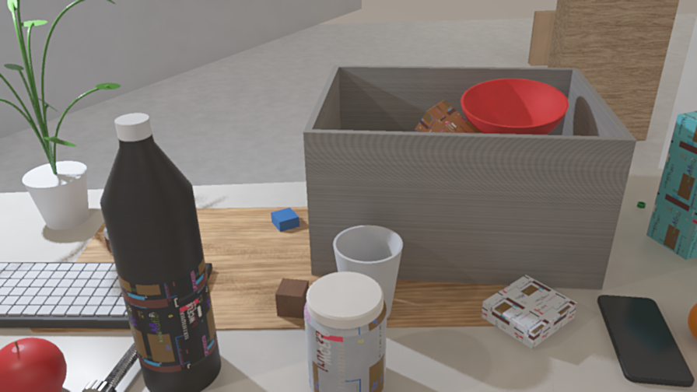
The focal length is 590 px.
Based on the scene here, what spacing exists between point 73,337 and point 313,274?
320 millimetres

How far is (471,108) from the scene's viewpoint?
0.902 meters

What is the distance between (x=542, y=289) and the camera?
2.502 ft

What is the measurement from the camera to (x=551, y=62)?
270.7 cm

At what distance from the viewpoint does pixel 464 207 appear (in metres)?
0.764

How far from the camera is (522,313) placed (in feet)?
2.371

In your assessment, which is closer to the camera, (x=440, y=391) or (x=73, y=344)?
(x=440, y=391)

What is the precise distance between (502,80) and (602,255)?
0.310m

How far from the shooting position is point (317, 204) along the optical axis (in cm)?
78.6

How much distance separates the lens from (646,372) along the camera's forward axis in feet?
2.170

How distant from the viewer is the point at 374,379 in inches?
24.56

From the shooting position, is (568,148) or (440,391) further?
(568,148)

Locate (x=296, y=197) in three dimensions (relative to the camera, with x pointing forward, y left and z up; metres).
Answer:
(1.054, 0.092, -0.003)

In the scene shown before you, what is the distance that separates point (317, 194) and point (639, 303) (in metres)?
0.442

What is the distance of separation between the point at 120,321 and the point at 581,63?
7.867 ft

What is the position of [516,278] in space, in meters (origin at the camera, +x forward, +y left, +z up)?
(0.808, -0.230, -0.114)

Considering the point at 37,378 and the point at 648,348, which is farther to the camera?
the point at 648,348

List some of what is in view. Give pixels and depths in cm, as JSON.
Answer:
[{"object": "block", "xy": [285, 219], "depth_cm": 94.5}, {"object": "bottle", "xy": [160, 262], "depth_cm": 56.7}, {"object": "phone", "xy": [643, 341], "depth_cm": 70.4}]
